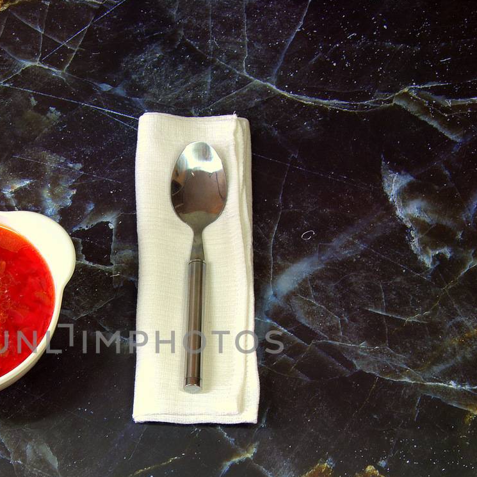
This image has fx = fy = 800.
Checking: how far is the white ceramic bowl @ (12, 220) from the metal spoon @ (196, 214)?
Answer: 14.7 centimetres
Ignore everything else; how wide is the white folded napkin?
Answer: 8.6 centimetres
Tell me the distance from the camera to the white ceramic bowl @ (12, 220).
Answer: 58.9 centimetres
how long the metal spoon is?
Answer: 19.8 centimetres
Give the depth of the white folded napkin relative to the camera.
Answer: 62.2 centimetres
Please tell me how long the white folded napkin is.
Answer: 23.3 centimetres
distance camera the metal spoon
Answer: 63.4 centimetres
